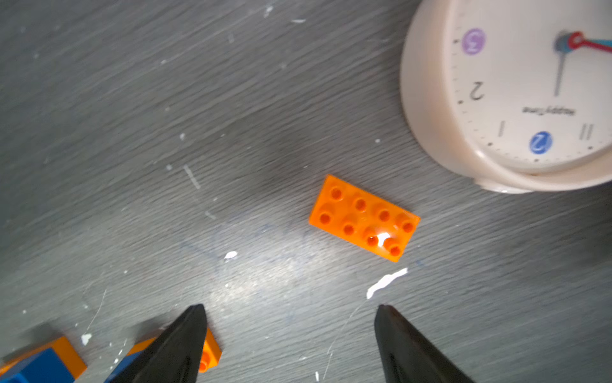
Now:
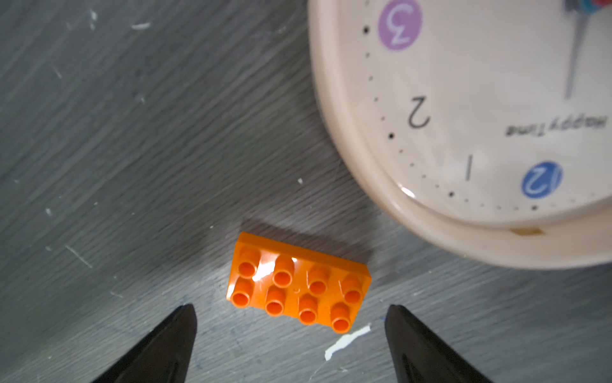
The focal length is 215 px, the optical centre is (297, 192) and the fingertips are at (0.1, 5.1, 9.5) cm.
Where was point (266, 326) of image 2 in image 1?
[326, 259]
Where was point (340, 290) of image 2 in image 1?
[396, 224]
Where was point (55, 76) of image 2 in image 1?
[228, 40]
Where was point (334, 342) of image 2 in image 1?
[377, 281]
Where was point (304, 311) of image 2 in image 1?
[369, 237]
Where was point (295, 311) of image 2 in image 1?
[361, 239]
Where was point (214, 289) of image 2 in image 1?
[293, 220]
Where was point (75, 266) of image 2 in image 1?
[185, 185]
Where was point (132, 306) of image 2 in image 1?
[220, 228]
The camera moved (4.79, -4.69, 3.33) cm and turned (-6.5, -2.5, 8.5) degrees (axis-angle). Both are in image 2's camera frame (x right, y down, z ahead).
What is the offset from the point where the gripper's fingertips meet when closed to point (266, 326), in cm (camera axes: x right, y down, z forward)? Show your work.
Match in image 1: (326, 259)
Lens distortion: small
Without the rotation = (326, 259) rotated by (6.5, 2.5, -8.5) degrees = (342, 228)
Disparity in y = 228 - 326 = -98 px
Pixels from centre = 228 - 192 = 36 px
Depth = (focal length × move down - pixels from centre × move ahead) / disparity = (215 × (-4.69) - 36 × 3.33) / (-98) = (-1008.35 - 119.88) / (-98) = -1128.23 / (-98) = 11.5 cm
Right of the camera ≈ -1.7 cm
Down from the camera ≈ 6.7 cm
From the fingertips = (right, down, depth) - fingertips = (-1.7, 6.7, 11.5) - (0.1, 5.1, 9.5) = (-1.8, 1.6, 2.0) cm
Between the fingers? no
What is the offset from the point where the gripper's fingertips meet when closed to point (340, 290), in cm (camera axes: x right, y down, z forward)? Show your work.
Match in image 1: (396, 224)
Lens distortion: small
Without the rotation = (396, 224) rotated by (6.5, 2.5, -8.5) degrees = (409, 184)
Disparity in y = 184 - 290 = -106 px
Pixels from centre = 184 - 192 = -8 px
Depth = (focal length × move down - pixels from centre × move ahead) / disparity = (215 × (-4.69) - (-8) × 3.33) / (-106) = (-1008.35 - (-26.64)) / (-106) = -981.71 / (-106) = 9.3 cm
Right of the camera ≈ 1.8 cm
Down from the camera ≈ 3.9 cm
From the fingertips = (right, down, depth) - fingertips = (1.8, 3.9, 9.3) - (0.1, 5.1, 9.5) = (1.7, -1.2, -0.2) cm
Between the fingers? maybe
